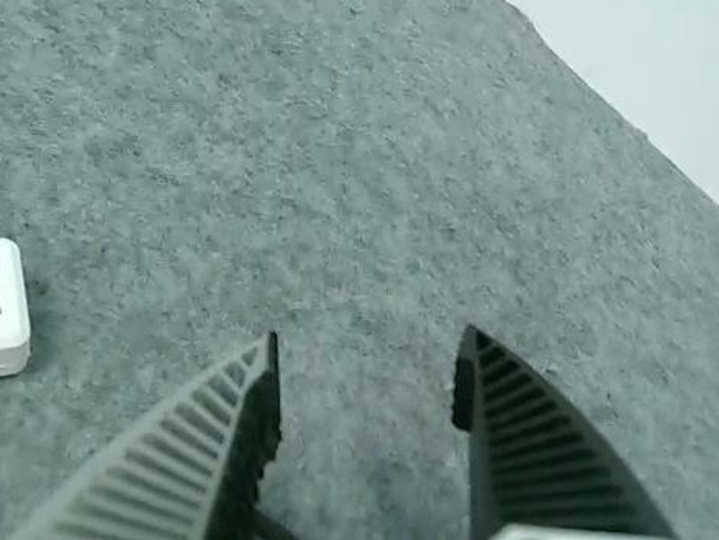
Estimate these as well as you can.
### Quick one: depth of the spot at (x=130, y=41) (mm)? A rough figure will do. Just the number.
259

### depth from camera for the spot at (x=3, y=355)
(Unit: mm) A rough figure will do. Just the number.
165

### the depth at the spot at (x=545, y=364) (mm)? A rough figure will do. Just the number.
285

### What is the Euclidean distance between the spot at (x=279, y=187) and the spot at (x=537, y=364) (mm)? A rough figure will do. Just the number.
124

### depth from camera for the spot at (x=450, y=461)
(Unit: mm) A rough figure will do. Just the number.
235

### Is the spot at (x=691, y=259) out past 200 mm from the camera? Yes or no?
Yes.

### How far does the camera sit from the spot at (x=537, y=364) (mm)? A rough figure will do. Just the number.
282

